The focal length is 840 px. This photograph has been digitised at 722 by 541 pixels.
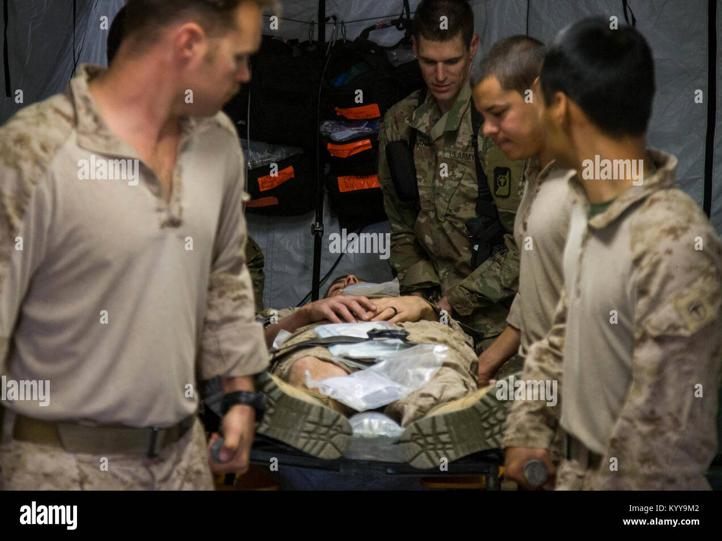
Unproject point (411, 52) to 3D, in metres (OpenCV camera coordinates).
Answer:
(0.21, -0.92, 3.56)

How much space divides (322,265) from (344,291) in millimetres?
717

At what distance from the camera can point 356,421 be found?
6.78 feet

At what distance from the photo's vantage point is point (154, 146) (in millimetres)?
1292

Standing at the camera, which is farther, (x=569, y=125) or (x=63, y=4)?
(x=63, y=4)

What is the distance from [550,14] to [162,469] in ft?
8.54

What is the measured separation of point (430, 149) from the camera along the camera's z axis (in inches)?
121

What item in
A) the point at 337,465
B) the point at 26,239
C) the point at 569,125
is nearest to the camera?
the point at 26,239

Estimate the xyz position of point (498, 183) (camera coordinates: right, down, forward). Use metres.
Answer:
(0.44, -0.28, 2.68)

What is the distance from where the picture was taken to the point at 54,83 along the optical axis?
2707mm

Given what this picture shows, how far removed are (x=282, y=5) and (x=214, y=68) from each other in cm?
234

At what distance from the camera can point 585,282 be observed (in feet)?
4.38

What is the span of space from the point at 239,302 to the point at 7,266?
15.3 inches

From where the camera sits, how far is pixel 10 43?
2.64 metres

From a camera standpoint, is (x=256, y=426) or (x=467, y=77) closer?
(x=256, y=426)

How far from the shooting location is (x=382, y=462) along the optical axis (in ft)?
6.45

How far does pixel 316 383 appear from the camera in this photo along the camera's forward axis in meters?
2.20

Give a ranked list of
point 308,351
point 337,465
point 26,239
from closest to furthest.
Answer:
point 26,239
point 337,465
point 308,351

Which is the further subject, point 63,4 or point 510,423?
point 63,4

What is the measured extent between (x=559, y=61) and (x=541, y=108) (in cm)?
9

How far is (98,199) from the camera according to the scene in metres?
1.20

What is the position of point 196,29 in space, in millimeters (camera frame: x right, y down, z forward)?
(-244, -358, 1254)
